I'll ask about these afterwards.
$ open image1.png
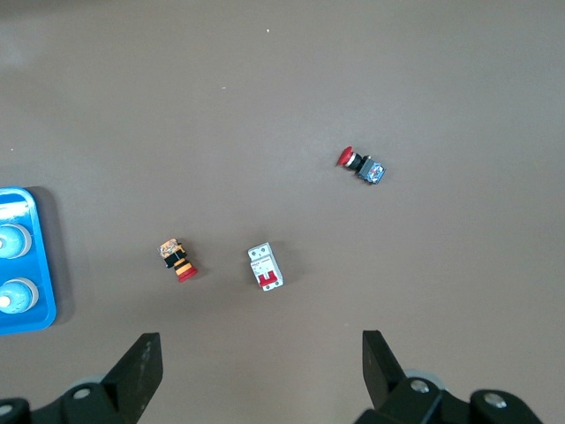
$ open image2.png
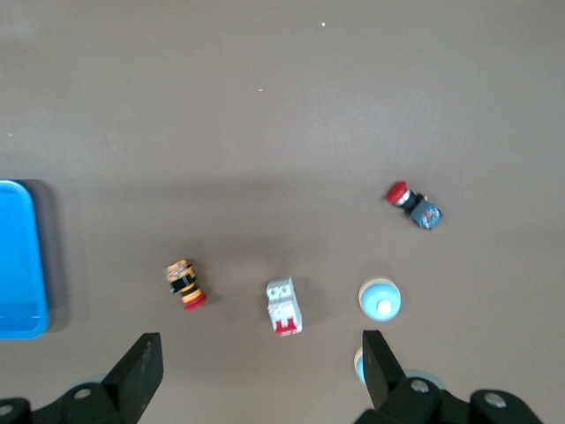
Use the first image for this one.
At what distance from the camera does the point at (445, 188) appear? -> about 62.6 centimeters
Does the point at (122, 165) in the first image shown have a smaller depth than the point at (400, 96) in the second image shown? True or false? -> false
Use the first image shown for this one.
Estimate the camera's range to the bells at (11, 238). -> about 60.1 centimeters
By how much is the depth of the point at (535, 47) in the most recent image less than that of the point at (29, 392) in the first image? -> 18.8 centimeters
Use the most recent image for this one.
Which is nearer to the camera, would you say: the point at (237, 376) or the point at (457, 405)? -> the point at (457, 405)
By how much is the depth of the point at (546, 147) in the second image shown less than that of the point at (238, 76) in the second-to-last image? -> 11.9 centimeters
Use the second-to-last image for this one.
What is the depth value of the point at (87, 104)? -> about 61.4 centimeters
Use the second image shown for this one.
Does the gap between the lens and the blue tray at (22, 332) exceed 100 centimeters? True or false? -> false
